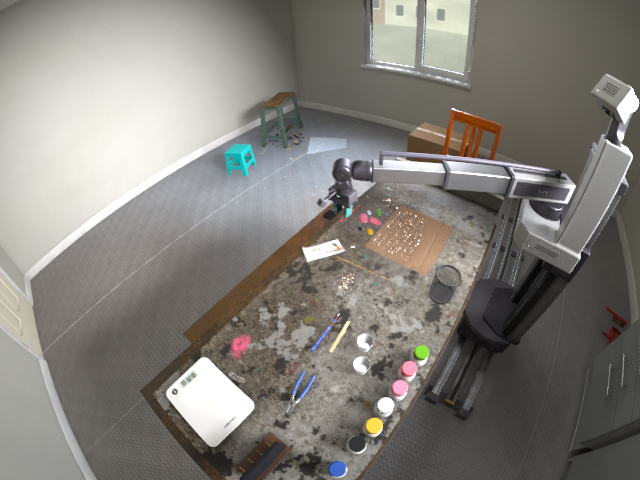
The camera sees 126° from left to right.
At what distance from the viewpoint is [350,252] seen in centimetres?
101.8

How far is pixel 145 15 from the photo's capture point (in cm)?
200.4

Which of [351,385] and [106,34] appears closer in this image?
[351,385]

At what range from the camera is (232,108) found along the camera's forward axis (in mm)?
3548

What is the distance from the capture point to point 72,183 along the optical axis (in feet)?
7.302

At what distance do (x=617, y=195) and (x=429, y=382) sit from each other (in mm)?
1288

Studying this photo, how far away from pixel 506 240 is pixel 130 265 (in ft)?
10.572

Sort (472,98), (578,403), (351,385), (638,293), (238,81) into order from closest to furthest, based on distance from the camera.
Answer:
(351,385) < (578,403) < (638,293) < (472,98) < (238,81)

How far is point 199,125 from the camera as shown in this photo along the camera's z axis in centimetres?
326.9

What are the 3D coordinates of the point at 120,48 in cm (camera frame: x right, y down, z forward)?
(-202.3, -194.2, 200.7)

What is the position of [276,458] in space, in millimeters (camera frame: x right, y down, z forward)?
(-102, 511, 542)

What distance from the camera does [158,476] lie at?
102.3cm

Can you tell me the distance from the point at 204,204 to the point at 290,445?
8.217 feet

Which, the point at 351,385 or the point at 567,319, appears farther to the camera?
the point at 567,319

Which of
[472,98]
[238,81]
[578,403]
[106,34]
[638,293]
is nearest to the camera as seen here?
[578,403]

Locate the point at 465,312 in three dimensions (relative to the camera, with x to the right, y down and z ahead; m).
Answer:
(0.802, 0.399, 1.434)

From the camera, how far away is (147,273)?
207.7cm

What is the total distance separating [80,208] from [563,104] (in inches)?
209.78

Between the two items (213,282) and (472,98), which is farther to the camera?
(472,98)

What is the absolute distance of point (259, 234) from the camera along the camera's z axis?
232.6cm

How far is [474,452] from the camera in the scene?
1.068m

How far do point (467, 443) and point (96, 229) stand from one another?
372.9 cm

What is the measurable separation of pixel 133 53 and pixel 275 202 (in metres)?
2.263
